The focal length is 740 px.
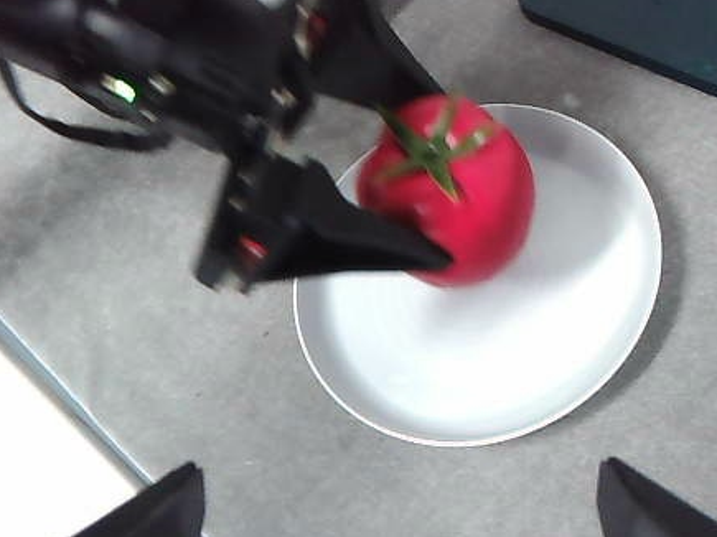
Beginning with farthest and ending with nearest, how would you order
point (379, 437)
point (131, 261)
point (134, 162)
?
point (134, 162) → point (131, 261) → point (379, 437)

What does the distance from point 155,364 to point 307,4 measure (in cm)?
24.0

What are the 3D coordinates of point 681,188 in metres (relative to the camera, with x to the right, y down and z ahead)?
(0.158, -0.039, 0.359)

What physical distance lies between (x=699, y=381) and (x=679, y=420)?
20mm

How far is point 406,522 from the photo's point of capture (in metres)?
0.340

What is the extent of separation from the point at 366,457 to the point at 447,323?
7.8 centimetres

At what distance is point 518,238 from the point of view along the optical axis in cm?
32.0

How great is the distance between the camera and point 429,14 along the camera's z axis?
18.52 inches

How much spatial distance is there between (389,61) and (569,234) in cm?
13.0

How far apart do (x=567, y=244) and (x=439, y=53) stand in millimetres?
158

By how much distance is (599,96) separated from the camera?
0.398 meters

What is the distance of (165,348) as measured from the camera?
43.7 centimetres

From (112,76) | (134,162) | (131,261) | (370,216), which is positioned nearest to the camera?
(112,76)

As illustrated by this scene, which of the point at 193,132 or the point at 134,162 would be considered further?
the point at 134,162

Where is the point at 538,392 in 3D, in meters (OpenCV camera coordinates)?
(0.083, 0.058, 0.338)

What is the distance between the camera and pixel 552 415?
0.320 metres

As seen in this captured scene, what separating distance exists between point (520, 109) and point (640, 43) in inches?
2.90

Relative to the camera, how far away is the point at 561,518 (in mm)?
315

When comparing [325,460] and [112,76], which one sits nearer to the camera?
[112,76]

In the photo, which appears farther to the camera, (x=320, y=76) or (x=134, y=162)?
(x=134, y=162)

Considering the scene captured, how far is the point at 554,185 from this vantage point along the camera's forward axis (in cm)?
38.1

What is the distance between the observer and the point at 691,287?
0.336 metres

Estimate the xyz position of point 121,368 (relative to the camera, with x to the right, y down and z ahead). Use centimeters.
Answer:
(-13.9, 5.9, 44.3)
